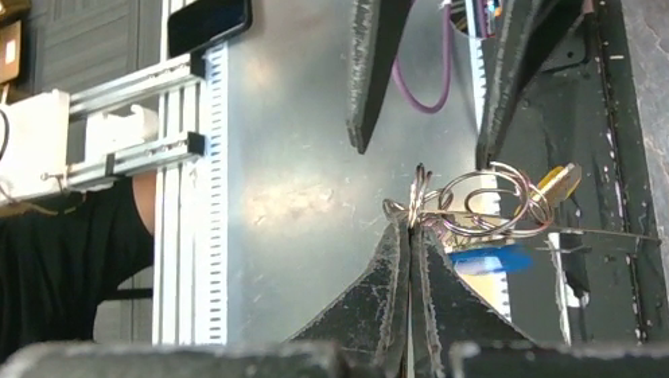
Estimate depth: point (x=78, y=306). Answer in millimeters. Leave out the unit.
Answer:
1072
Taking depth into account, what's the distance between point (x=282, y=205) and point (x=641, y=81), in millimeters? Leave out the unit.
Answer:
417
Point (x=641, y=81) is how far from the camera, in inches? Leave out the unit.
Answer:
19.5
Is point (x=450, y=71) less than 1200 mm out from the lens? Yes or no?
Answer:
yes
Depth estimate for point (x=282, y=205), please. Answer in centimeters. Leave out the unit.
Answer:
70.5
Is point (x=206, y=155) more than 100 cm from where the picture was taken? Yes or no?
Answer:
no
